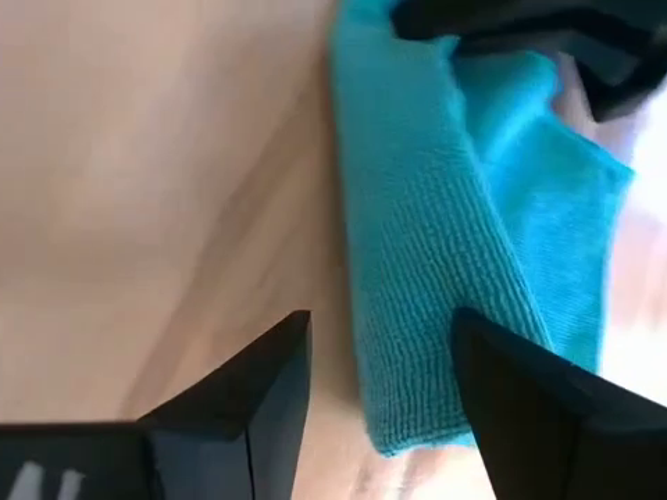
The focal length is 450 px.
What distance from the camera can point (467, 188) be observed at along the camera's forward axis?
0.381 feet

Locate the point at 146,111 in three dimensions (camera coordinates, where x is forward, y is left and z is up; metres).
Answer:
(0.112, 0.046, 0.034)

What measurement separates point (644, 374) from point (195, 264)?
10.65 inches

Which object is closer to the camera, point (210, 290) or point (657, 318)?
point (210, 290)

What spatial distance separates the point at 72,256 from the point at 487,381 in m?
0.093

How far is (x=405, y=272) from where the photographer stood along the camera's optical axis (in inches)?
4.65

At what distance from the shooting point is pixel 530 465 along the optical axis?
7.0 centimetres

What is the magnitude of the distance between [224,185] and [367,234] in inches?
1.64

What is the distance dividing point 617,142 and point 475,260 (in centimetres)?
19.5

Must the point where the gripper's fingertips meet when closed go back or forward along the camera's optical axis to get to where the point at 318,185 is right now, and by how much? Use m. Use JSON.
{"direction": "forward", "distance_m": 0.030}

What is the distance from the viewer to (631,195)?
0.841 ft

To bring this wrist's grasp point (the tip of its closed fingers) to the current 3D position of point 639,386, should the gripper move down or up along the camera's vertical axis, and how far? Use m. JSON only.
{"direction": "down", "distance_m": 0.061}

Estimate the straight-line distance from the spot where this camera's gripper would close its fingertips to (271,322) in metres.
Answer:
0.036

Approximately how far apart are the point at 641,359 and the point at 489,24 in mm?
220

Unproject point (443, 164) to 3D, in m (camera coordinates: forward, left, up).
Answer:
(0.121, -0.030, 0.023)

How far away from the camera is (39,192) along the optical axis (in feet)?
0.324

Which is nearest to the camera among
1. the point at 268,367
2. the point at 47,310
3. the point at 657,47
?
the point at 268,367

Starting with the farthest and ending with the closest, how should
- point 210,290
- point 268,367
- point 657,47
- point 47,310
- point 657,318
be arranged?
point 657,318
point 657,47
point 210,290
point 47,310
point 268,367

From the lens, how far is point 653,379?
0.873 feet

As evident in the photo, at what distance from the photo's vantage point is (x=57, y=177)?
0.331ft

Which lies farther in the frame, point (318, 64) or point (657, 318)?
point (657, 318)

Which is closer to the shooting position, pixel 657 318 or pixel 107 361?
pixel 107 361

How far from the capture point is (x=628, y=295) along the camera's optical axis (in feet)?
0.828

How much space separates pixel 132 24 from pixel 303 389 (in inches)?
3.80

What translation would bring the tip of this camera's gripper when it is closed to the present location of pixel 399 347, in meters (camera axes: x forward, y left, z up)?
(0.005, -0.005, -0.006)

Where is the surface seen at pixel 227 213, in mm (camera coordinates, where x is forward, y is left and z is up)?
(122, 29, 10)

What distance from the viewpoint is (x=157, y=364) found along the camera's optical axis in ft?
0.364
